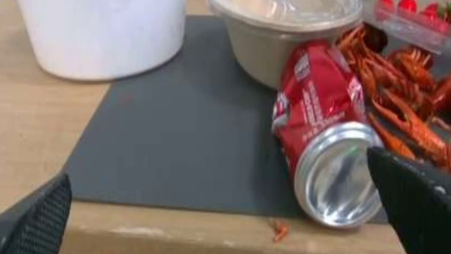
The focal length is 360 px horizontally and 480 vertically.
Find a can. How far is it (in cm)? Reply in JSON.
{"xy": [325, 129], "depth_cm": 20.3}
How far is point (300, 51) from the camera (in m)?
0.297
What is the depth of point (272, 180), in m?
0.262
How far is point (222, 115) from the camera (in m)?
0.334
